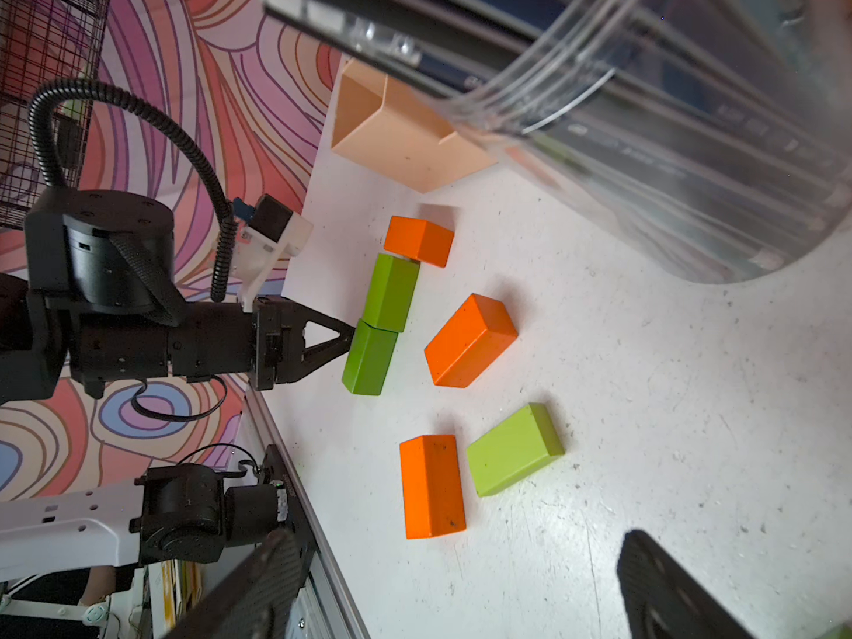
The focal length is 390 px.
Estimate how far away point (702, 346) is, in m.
0.18
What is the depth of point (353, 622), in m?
0.35
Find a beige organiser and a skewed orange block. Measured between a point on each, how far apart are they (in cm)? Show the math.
Beige organiser: at (389, 132), depth ≈ 27.1 cm
Skewed orange block: at (416, 239), depth ≈ 31.5 cm
Offset in the image plane ≈ 6.1 cm
Depth offset = 31.5 - 27.1 = 4.4 cm
Total distance = sqrt(offset in the image plane^2 + depth offset^2) = sqrt(6.1^2 + 4.4^2) = 7.5 cm
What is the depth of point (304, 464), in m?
0.48
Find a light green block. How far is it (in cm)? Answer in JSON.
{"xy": [521, 444], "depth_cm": 22.3}
